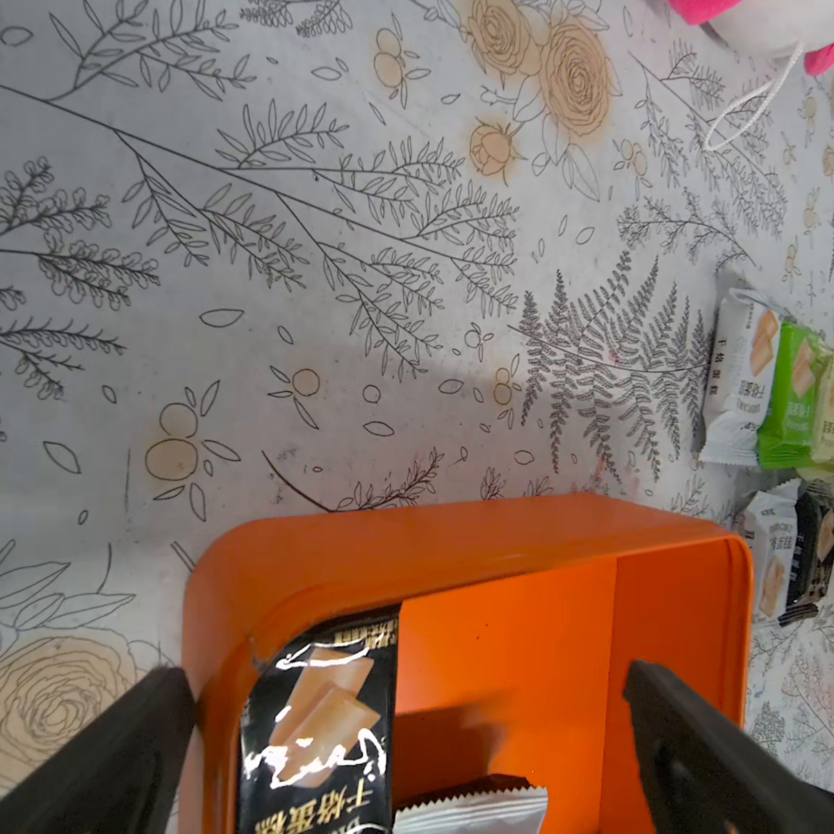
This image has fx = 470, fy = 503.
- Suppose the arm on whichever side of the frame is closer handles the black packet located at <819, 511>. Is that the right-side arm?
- Yes
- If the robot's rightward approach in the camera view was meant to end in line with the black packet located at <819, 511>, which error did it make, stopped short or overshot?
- Stopped short
